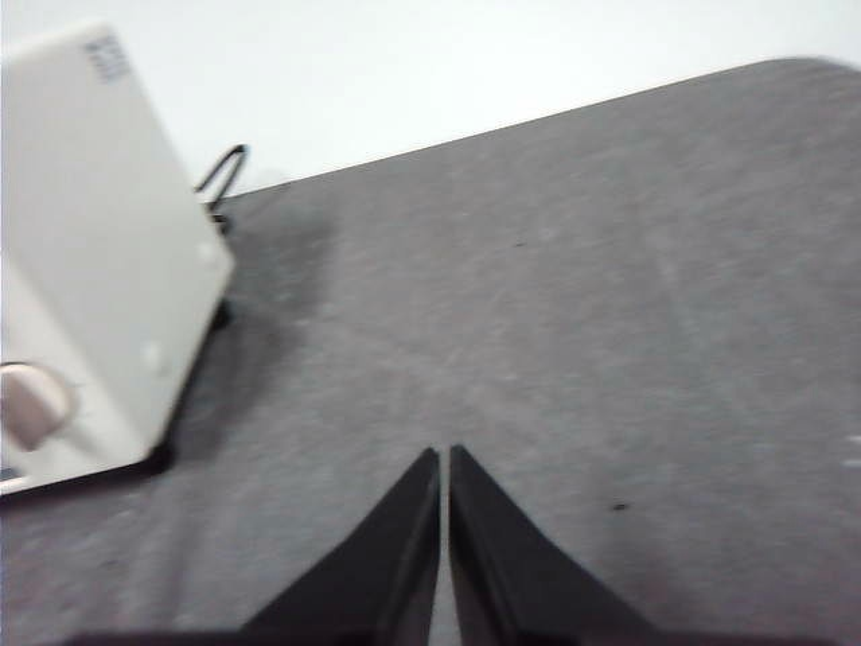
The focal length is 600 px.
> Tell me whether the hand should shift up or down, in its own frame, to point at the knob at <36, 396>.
down
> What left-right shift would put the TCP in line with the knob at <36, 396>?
left: 6.9 in
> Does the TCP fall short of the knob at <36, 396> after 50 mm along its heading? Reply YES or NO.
YES
